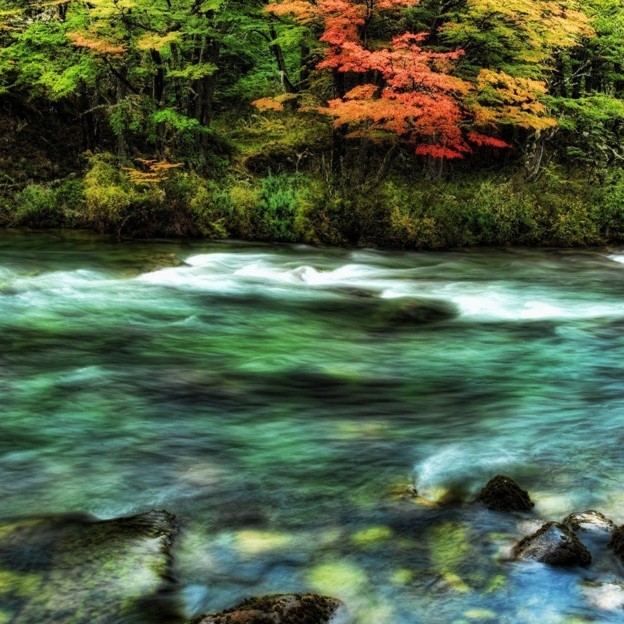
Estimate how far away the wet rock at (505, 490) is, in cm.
497.7
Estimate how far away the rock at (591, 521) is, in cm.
460.9
